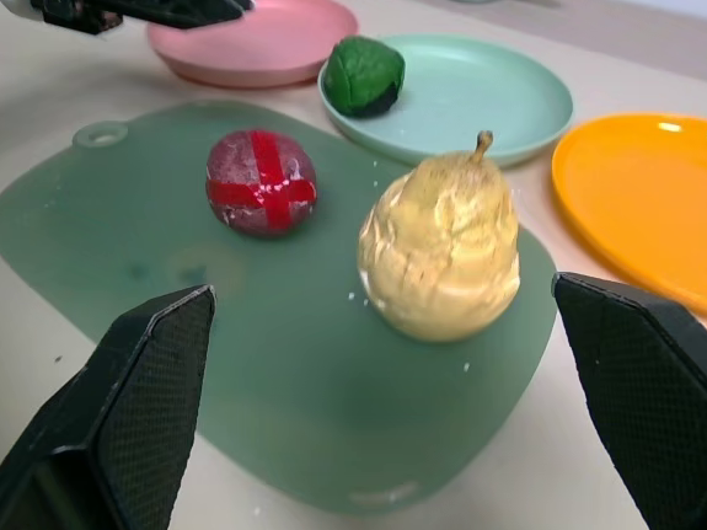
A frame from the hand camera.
Query: Which is further off, the spot at pixel (475, 328) or the spot at pixel (261, 169)? Reply in plain English.
Result: It's the spot at pixel (261, 169).
Query: How do the spot at pixel (519, 478) and the spot at pixel (514, 161) compare, which is closer to the camera? Reply in plain English.
Result: The spot at pixel (519, 478), by the look of it.
Query: Farther one, the spot at pixel (213, 446) or the spot at pixel (82, 324)? Reply in plain English.
Result: The spot at pixel (82, 324) is the more distant one.
Query: How far back from the lens is the spot at pixel (268, 449)? No need to be exact. Reply in plain English.
Result: Somewhere near 7 inches.
